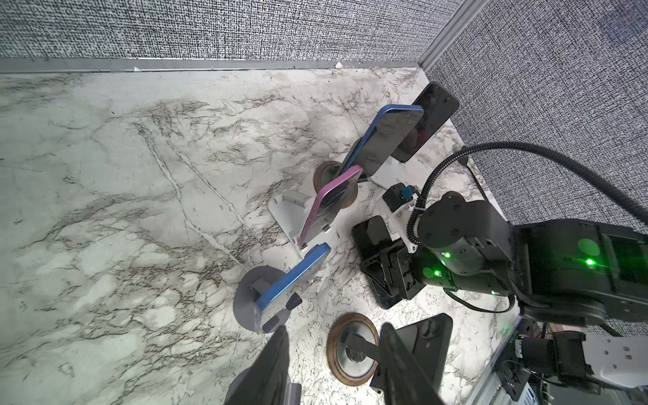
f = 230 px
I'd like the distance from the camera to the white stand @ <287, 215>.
36.8 centimetres
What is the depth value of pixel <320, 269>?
37.6 centimetres
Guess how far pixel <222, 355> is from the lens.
28.5 centimetres
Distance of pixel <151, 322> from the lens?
26.6 centimetres
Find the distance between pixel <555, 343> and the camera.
44.8 centimetres
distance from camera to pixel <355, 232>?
40.6 centimetres
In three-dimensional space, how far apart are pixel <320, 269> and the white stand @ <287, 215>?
10.0 centimetres
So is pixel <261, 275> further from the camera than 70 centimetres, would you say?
No
